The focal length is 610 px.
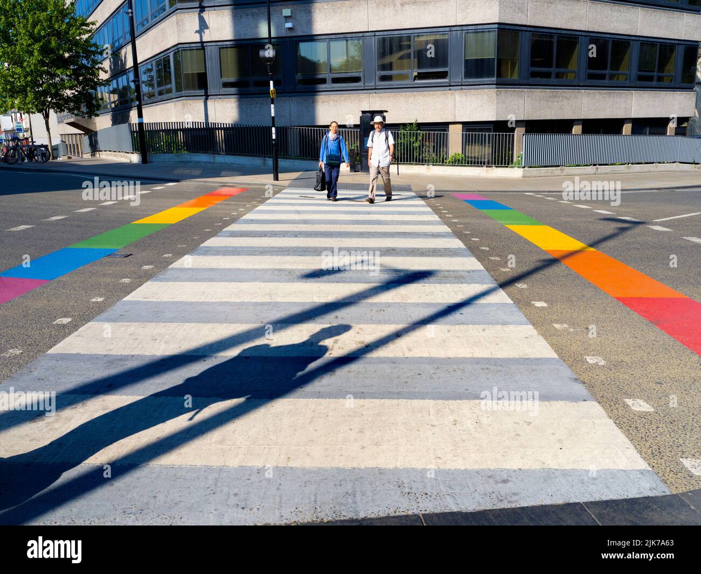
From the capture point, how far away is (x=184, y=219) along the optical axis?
43.8 feet

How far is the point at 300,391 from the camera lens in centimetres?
486

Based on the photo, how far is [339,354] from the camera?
5668 millimetres

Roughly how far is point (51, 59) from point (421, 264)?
128 feet

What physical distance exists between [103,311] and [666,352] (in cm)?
588

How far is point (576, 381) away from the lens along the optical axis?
16.5 feet

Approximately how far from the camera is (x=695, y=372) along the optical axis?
17.1 ft

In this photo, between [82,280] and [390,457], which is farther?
[82,280]

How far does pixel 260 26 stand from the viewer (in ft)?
93.8

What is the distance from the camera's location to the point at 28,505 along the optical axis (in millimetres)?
3367

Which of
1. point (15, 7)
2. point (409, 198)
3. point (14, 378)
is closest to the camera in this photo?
point (14, 378)

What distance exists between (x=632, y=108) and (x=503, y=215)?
21.4 m

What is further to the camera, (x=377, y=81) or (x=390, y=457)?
(x=377, y=81)

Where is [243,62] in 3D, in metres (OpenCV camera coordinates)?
(-5.13, -10.74, 29.25)

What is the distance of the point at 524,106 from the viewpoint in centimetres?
2761

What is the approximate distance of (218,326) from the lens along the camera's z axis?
6391 mm

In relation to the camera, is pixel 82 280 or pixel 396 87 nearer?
pixel 82 280

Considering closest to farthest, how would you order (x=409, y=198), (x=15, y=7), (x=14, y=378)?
(x=14, y=378)
(x=409, y=198)
(x=15, y=7)

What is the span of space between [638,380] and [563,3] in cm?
2742

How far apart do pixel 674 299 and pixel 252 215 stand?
29.6 feet

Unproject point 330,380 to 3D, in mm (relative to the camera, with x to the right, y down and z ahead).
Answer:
(-168, 774, 5066)

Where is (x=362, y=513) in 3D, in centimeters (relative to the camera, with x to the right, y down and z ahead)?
(7, 124, 332)

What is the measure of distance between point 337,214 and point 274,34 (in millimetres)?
18469
